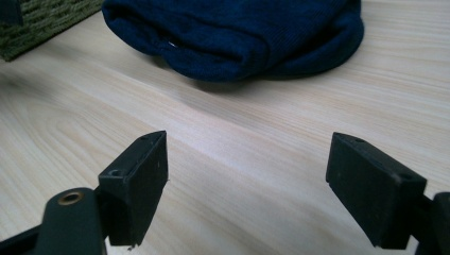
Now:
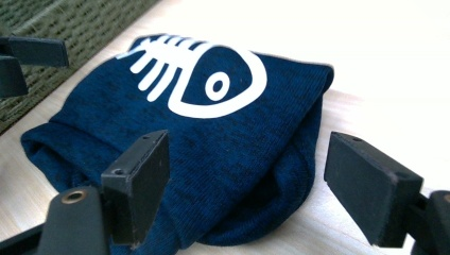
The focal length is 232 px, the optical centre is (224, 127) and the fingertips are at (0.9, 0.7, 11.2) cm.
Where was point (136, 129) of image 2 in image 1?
[208, 4]
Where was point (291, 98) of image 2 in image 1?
out of view
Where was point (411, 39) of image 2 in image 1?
out of view
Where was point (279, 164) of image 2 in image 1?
[338, 18]
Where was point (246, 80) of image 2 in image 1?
out of view
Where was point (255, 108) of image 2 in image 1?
out of view
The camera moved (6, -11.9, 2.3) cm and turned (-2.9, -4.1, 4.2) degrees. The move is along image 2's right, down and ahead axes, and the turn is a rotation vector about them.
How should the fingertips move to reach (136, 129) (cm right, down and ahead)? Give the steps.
Match in image 1: (208, 4)
Lens distortion: small
With the camera's turn undone = (208, 4) rotated by (2.9, 4.1, -4.2) degrees = (215, -10)
Shift in y = -10 - 129 = -139 px
Pixels from centre = -10 - 127 = -137 px
Depth = (focal length · move down - pixels from centre · move ahead) / shift = (232 · (-11.9) - (-137) · 2.3) / (-139) = (-2760.8 - (-315.1)) / (-139) = -2445.7 / (-139) = 17.6 cm
Right of the camera = (x - centre x) · depth / focal length = (136 - 224) · 17.6 / 232 = -6.7 cm
Down from the camera = (y - centre y) · depth / focal length = (129 - 127) · 17.6 / 232 = 0.2 cm
Offset = (right, down, depth) - fingertips = (-6.7, 0.2, 17.6) - (0.9, 0.7, 11.2) = (-7.6, -0.5, 6.4) cm
Between the fingers? no
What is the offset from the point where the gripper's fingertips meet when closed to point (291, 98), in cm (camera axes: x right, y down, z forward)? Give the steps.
Match in image 1: out of view, so can't triangulate
Depth ≈ 14.4 cm
Right of the camera = (x - centre x) · depth / focal length = (291 - 224) · 14.4 / 232 = 4.2 cm
Down from the camera = (y - centre y) · depth / focal length = (98 - 127) · 14.4 / 232 = -1.8 cm
Offset = (right, down, depth) - fingertips = (4.2, -1.8, 14.4) - (0.9, 0.7, 11.2) = (3.3, -2.5, 3.2) cm
Between the fingers? no
